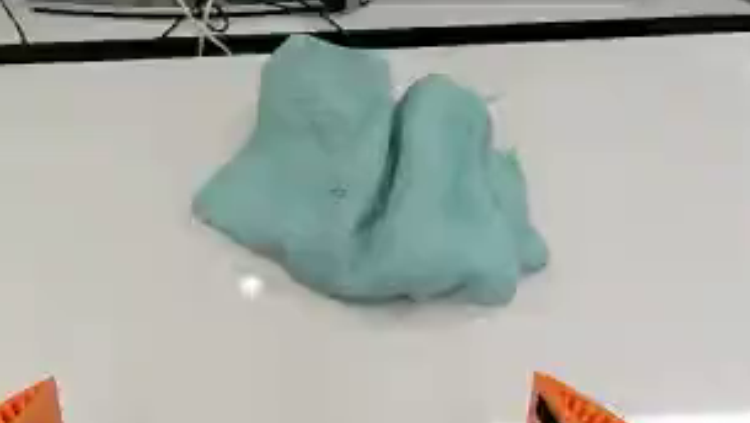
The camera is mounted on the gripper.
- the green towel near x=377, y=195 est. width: 0.208m
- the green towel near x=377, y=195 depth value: 0.362m
